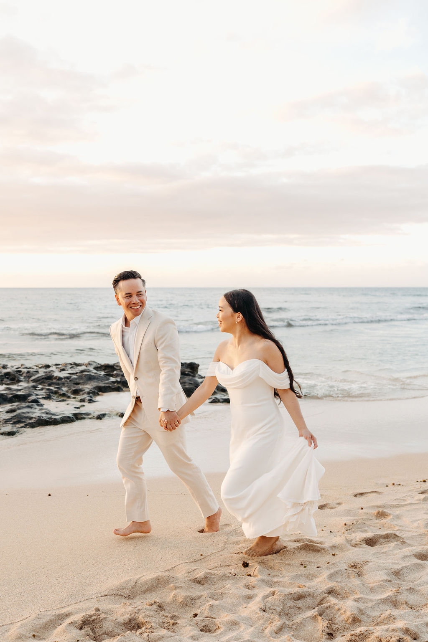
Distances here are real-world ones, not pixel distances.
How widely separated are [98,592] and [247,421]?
1.50m

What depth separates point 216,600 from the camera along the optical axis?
3.17m

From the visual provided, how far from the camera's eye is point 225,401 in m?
10.2

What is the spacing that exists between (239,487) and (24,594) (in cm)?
154

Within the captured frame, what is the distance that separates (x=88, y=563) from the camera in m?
3.70

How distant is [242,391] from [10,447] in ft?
15.1

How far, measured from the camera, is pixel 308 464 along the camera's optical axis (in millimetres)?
3645

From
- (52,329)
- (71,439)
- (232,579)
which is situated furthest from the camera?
(52,329)

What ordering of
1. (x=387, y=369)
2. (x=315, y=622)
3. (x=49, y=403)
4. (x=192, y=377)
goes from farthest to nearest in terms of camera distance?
1. (x=387, y=369)
2. (x=192, y=377)
3. (x=49, y=403)
4. (x=315, y=622)

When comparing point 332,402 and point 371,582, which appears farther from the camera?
point 332,402

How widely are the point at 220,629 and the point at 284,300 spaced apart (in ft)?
187

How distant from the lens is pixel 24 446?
7.18 meters

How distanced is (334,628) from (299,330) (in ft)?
85.3

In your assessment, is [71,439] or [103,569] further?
[71,439]

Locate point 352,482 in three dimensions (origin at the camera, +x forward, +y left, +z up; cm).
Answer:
(566, -153, -179)

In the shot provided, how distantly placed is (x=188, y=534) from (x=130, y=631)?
1.41m

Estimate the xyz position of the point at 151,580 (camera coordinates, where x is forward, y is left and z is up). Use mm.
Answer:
(3361, 407, -1700)

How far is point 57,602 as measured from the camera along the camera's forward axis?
317 cm

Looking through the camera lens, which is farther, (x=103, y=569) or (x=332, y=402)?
(x=332, y=402)

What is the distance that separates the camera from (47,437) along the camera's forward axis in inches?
302

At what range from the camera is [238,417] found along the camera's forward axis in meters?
3.88

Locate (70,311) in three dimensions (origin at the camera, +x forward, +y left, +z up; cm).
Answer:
(3922, 1100, 73)

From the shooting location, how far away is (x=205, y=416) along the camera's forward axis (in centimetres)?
904
